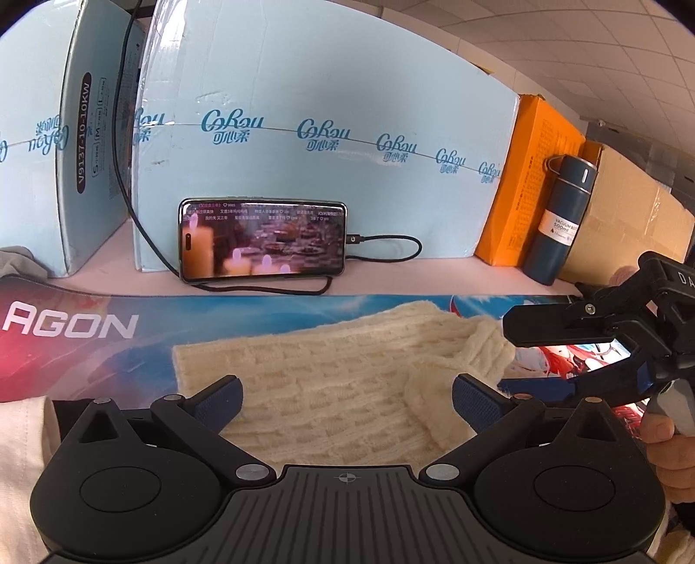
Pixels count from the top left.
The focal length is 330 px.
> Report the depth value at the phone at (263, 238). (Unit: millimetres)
279 millimetres
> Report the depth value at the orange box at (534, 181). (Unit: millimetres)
427 millimetres
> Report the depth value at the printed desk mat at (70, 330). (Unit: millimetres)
171 millimetres
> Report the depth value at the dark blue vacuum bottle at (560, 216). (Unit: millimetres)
418 millimetres
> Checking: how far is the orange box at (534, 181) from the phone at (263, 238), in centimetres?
41.8 centimetres
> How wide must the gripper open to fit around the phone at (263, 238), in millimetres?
71 millimetres
